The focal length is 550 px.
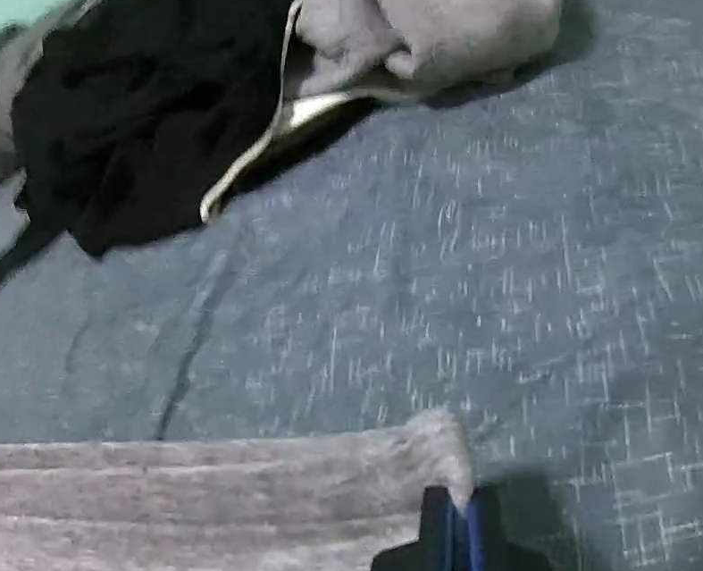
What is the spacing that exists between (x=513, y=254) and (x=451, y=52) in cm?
15.7

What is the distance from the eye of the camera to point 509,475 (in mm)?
166

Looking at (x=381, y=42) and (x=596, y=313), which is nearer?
(x=596, y=313)

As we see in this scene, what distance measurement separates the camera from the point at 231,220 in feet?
1.15

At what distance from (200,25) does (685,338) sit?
1.268 ft

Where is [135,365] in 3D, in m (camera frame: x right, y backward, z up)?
(-0.120, -0.286, -0.039)

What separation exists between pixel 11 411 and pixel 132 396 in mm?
126

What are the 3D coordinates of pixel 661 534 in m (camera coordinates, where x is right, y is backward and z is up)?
(0.090, -0.132, -0.073)

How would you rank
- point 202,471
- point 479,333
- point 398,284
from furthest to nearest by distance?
point 398,284
point 479,333
point 202,471

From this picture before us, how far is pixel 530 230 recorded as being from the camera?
24.2cm

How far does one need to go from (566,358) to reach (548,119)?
6.89 inches

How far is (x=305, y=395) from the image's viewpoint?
225 millimetres

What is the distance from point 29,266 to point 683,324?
50.5 cm

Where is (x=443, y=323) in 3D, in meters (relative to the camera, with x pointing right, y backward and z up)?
(0.037, -0.223, -0.016)

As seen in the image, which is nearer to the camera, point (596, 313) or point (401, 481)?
point (401, 481)

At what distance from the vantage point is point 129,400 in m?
0.27

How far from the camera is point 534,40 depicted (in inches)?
12.84

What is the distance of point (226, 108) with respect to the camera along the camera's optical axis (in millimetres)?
367

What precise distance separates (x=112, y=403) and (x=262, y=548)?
0.468 ft

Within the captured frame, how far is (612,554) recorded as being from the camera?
135 millimetres

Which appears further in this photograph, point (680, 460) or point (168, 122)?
point (168, 122)

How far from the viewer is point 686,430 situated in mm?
150

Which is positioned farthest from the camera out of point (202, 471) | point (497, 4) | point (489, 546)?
point (497, 4)
